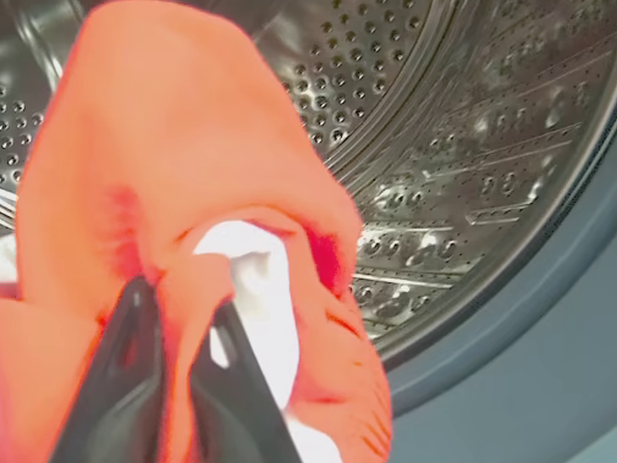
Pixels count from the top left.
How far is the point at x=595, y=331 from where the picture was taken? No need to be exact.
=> Seen from the camera, the point at x=595, y=331 lies at a depth of 19 centimeters.
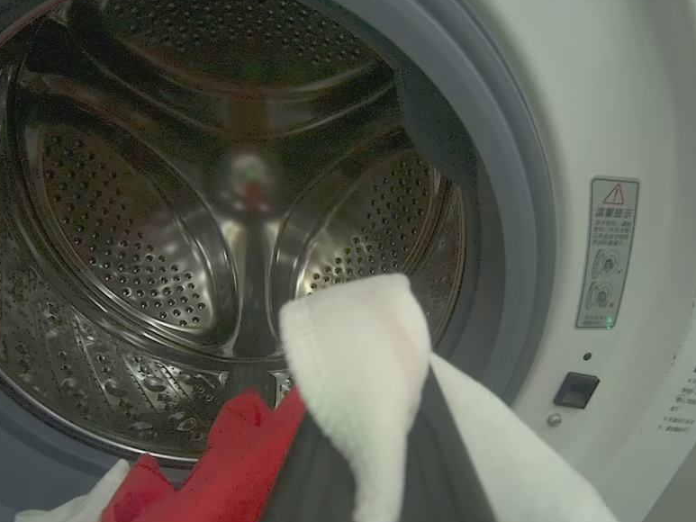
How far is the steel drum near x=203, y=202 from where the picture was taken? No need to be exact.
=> Seen from the camera, the steel drum near x=203, y=202 lies at a depth of 54 centimeters.
